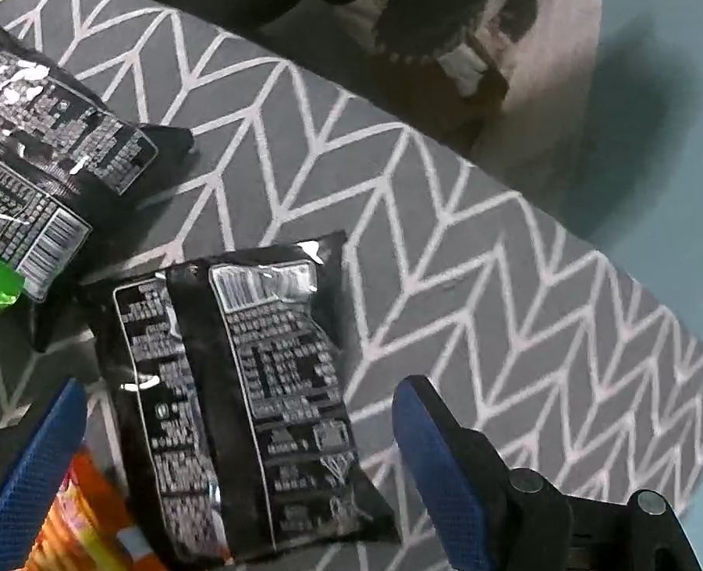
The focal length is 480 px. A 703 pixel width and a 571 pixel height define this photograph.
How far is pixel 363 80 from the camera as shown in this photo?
807 mm

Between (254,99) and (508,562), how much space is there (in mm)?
165

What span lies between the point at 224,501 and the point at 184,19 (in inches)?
7.01

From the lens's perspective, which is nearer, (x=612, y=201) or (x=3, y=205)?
(x=3, y=205)

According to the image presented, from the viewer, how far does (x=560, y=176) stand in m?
0.549

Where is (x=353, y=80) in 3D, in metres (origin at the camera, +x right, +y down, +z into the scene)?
(0.015, -0.361, 0.805)

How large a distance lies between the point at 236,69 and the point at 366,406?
13.6 centimetres

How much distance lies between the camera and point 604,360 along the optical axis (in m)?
0.197

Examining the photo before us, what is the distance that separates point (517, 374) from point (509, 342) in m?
0.014

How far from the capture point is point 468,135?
83.5 cm

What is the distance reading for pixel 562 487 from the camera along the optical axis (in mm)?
191

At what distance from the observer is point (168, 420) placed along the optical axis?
0.132 metres

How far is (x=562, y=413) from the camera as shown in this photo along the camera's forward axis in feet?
0.628

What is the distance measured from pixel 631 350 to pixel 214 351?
187mm

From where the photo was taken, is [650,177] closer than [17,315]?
No

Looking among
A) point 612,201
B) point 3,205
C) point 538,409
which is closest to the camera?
point 3,205

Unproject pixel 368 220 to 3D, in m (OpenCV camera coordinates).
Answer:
(0.007, -0.024, 0.175)

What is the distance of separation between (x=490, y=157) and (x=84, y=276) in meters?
0.745

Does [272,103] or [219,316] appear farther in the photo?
[272,103]

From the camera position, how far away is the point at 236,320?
0.135 metres

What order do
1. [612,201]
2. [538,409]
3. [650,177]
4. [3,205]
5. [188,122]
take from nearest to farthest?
[3,205], [188,122], [538,409], [650,177], [612,201]

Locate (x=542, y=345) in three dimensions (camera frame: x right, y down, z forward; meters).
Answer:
(0.081, 0.025, 0.189)

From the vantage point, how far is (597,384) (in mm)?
196
